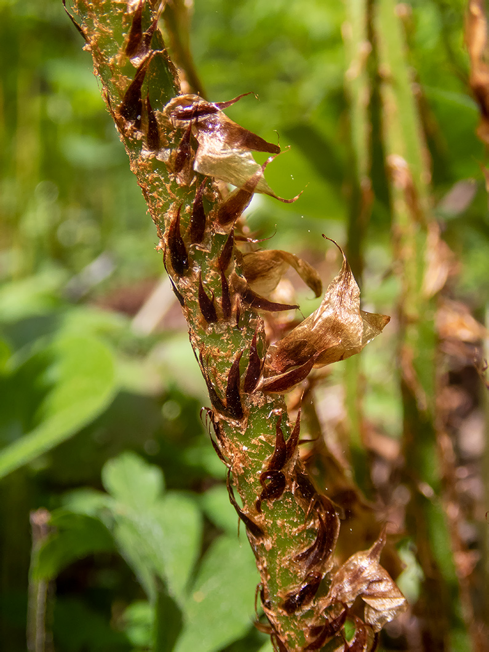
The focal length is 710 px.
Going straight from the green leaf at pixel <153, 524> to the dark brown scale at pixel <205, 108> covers 4.3 inches.
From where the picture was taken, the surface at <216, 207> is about 2.8 inches away.
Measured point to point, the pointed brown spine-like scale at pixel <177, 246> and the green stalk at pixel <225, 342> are 0.4 inches apart.
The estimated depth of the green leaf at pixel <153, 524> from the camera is 6.1 inches.
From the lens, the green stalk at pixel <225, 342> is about 2.8 inches away.
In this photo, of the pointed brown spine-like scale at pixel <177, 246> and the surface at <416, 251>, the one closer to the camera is the pointed brown spine-like scale at pixel <177, 246>.
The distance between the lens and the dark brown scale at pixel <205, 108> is 2.7 inches.
